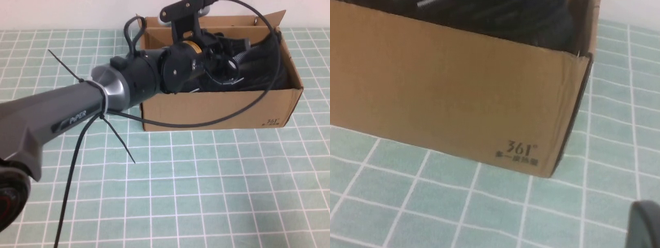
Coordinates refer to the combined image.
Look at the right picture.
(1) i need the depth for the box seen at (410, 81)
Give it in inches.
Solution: Around 15.7 in
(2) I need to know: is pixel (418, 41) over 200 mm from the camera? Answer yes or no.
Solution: Yes
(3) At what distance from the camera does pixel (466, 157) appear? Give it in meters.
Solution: Around 0.440 m
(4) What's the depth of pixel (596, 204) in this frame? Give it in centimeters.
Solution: Around 42.0 cm
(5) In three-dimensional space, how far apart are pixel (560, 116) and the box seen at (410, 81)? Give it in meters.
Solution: Around 0.123 m
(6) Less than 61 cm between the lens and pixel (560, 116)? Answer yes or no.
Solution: Yes
